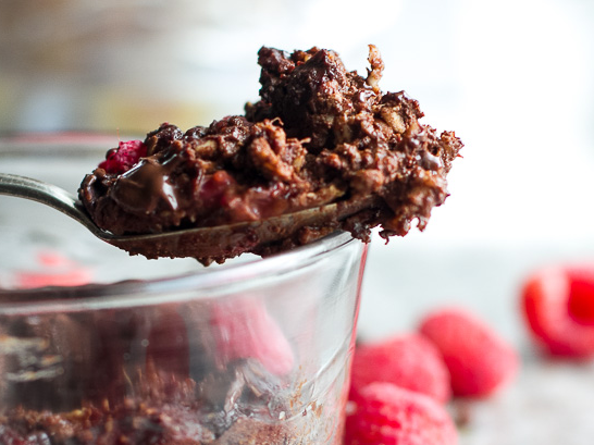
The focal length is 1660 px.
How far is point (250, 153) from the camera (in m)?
0.250
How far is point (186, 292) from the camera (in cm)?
24.0
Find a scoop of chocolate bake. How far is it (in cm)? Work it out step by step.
Location: (282, 164)
Endpoints: (79, 197), (452, 135)
Apparent size = √((452 − 79)² + (197 − 135)²) = 378 px
True size ≈ 5.8 cm
Distance from the camera = focal length × true size / apparent size = 1660 × 5.8 / 378 = 25.5 cm
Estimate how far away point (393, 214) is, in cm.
25.4
